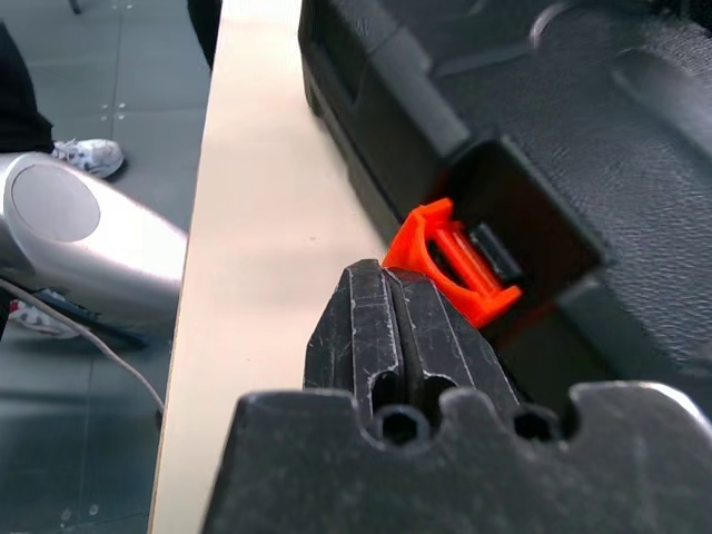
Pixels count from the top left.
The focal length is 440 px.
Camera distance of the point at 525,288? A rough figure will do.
11 cm

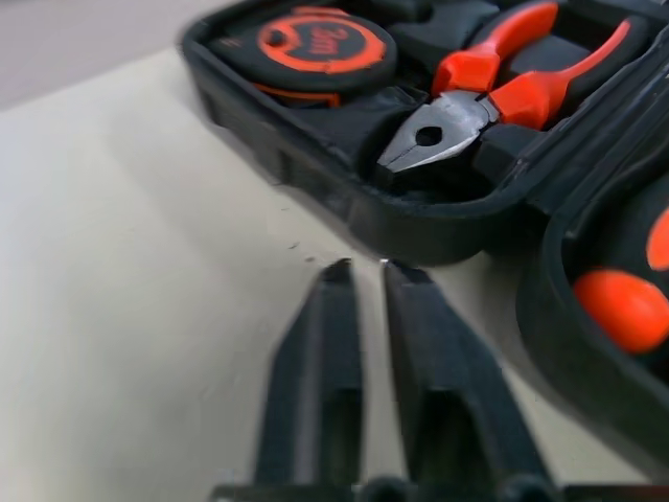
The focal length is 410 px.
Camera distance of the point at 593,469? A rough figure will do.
10 cm

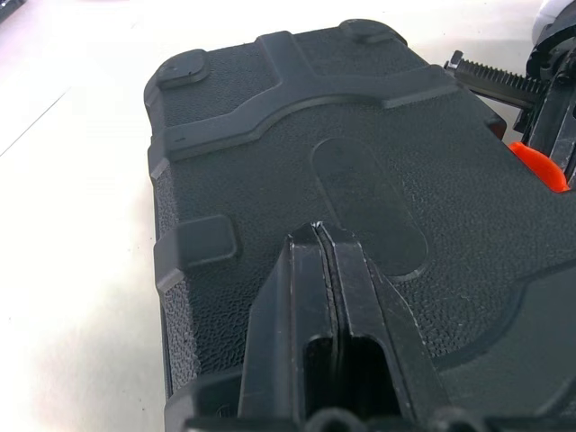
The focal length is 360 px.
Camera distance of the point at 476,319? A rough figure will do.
9 cm

